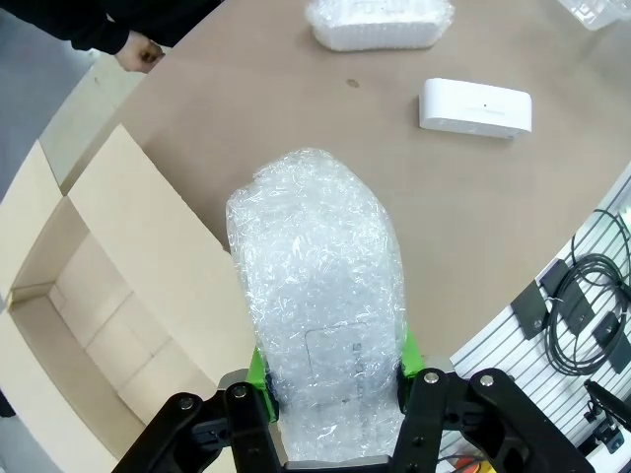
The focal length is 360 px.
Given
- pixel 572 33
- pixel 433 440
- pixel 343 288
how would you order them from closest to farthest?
pixel 433 440 → pixel 343 288 → pixel 572 33

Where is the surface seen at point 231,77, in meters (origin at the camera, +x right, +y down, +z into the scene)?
(-0.114, -0.224, 0.450)

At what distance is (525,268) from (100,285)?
0.630 m

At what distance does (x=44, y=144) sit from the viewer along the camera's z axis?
4.977ft

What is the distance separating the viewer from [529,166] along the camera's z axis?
0.412 meters

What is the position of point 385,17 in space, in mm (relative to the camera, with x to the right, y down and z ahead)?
(81, -253, 346)

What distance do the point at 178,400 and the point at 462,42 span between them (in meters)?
0.511

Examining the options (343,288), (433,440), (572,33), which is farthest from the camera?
(572,33)

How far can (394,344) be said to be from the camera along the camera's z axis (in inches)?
4.62

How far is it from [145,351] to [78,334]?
14.9cm

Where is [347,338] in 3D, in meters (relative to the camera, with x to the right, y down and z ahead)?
(0.011, 0.033, 0.115)

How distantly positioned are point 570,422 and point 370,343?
79.1cm

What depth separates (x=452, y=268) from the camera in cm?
43.6

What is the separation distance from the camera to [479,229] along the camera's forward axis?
0.428m

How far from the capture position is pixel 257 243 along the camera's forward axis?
0.112m

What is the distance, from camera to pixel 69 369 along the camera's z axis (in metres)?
0.455

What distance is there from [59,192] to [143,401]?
35.3cm

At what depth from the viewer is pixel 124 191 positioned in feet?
1.197

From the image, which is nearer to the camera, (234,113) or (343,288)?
(343,288)

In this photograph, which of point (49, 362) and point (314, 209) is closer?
point (314, 209)

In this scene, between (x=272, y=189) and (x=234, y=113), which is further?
(x=234, y=113)

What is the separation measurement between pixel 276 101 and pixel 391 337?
40.1cm

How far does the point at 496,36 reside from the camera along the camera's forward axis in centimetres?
40.2
